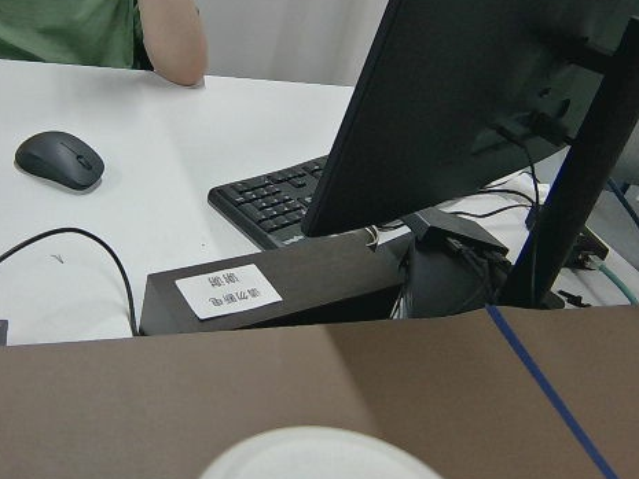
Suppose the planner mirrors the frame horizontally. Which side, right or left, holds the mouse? Right.
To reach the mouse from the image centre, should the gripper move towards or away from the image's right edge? Away from.
